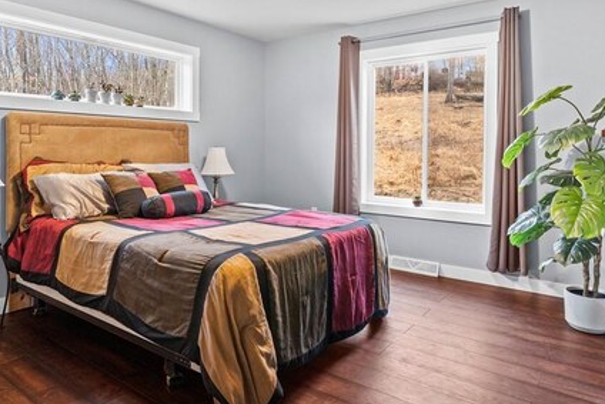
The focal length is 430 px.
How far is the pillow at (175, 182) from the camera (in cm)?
328.2
